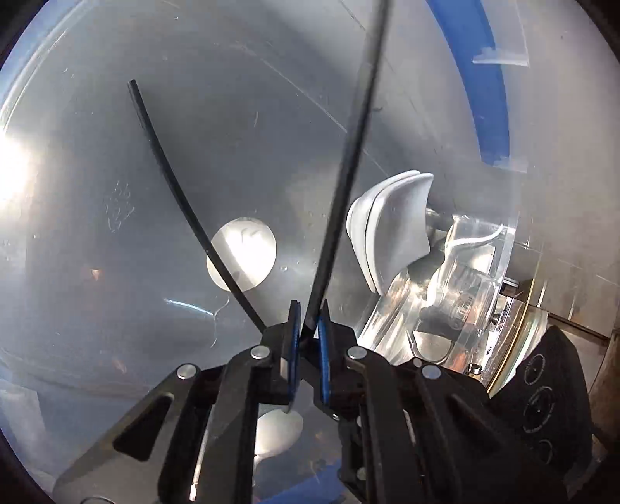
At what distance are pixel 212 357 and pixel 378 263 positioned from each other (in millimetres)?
152

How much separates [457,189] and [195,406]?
32.0cm

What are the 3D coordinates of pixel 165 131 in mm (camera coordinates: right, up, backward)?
(-70, 57, -90)

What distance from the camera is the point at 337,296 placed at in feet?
0.731

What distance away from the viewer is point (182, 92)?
0.088 m

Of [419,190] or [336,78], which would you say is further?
[419,190]

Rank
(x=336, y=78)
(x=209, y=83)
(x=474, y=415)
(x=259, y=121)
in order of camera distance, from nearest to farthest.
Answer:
(x=474, y=415), (x=209, y=83), (x=259, y=121), (x=336, y=78)

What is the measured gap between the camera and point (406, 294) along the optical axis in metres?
0.284

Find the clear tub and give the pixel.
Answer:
(116, 135)

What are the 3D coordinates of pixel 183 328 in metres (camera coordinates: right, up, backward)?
(-0.076, -0.048, -0.123)

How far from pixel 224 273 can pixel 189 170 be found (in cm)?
6.3

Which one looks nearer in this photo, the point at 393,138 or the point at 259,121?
the point at 259,121

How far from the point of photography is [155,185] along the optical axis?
96 mm

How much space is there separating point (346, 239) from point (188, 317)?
0.142 m

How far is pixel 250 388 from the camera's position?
0.063 metres

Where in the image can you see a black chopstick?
(348,154)

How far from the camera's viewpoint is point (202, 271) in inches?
4.91

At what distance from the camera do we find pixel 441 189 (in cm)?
26.2

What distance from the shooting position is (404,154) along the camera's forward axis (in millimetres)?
236
